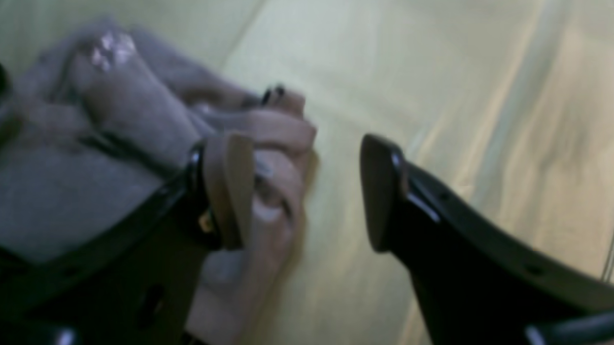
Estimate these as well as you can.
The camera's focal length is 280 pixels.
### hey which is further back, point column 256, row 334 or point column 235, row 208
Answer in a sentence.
That's point column 256, row 334.

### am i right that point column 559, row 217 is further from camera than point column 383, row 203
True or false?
True.

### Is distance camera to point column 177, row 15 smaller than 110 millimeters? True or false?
False.

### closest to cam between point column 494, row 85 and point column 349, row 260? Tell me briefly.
Point column 349, row 260, I think.

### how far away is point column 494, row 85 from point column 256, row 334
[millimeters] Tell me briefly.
Around 291 millimeters.

